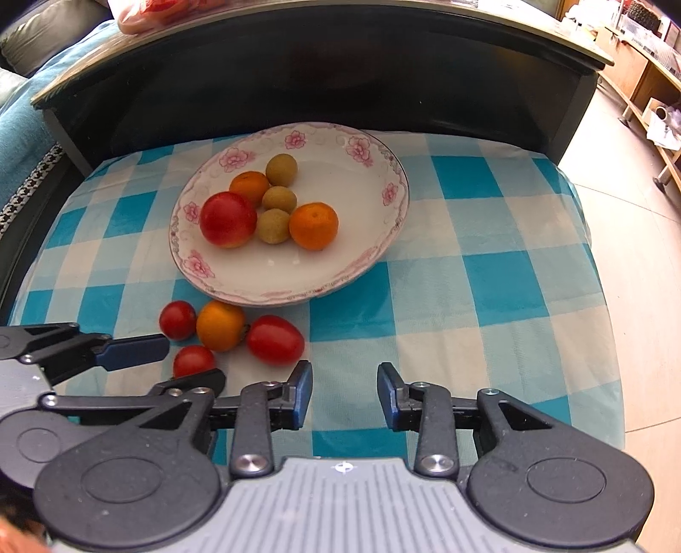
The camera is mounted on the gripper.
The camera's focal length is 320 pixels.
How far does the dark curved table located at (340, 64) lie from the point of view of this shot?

Roughly 0.220 m.

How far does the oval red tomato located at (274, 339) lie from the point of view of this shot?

Roughly 0.181 m.

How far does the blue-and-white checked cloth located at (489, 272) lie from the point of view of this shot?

Roughly 0.211 m.

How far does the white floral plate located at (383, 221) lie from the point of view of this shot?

Roughly 0.214 m.

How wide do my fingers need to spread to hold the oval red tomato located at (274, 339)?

I'd estimate 0.034 m.

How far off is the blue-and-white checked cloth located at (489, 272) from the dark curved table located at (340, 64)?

Approximately 0.212 m.

